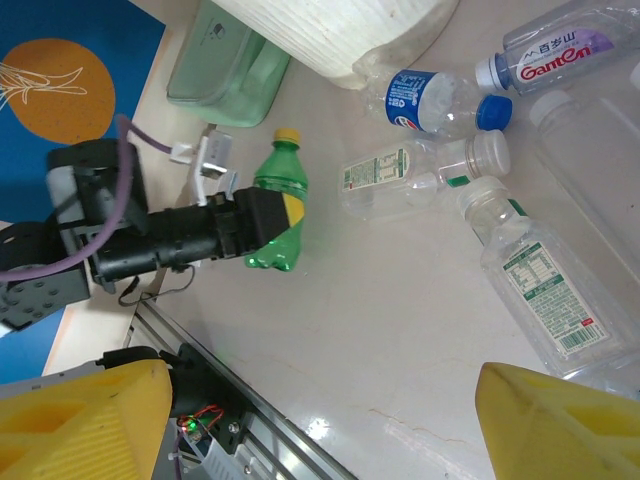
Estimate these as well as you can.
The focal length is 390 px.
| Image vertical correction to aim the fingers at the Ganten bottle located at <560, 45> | Up. |
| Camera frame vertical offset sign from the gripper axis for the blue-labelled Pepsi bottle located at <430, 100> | Up. |
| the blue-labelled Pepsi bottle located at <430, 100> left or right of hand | Right. |
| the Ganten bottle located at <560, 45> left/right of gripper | Right. |
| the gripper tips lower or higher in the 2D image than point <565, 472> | Higher. |
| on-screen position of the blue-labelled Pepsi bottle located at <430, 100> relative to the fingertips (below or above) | Above. |
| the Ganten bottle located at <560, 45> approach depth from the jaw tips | 0.264 m. |
